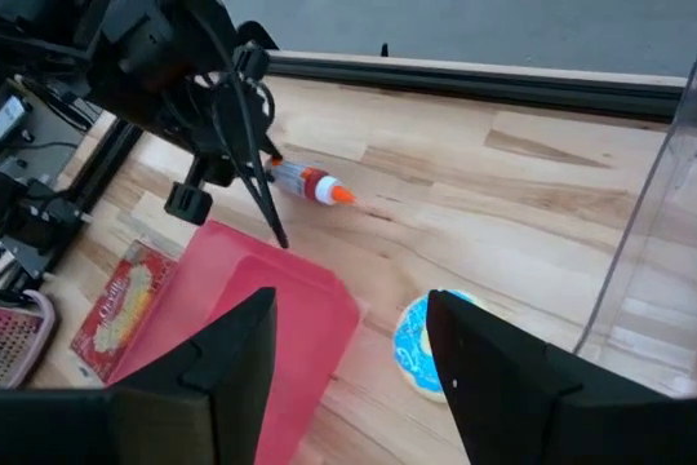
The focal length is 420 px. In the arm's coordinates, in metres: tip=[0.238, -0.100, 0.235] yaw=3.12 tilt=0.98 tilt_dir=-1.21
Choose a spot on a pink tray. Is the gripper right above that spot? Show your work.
Pink tray: pixel (229, 265)
Going straight down, the gripper lands at: (498, 415)
Gap right in the image ≈ -0.249 m
Gap up in the image ≈ 0.169 m
Image right, in the arm's axes = (cos(yaw), sin(yaw)) = (cos(3.12), sin(3.12)) = (-1.000, 0.022)
Image up, in the arm's axes = (-sin(yaw), cos(yaw)) = (-0.022, -1.000)
Move = gap right × image right + gap up × image up = -0.249 × (-1.000, 0.022) + 0.169 × (-0.022, -1.000) = (0.245, -0.174) m
Goal = tip + move = (0.238, -0.100) + (0.245, -0.174) = (0.483, -0.274) m
Length of the move = √(0.245² + (-0.174)²) = 0.301 m
Lined up (within 0.02 m)? 0.301 ≥ 0.02, so no
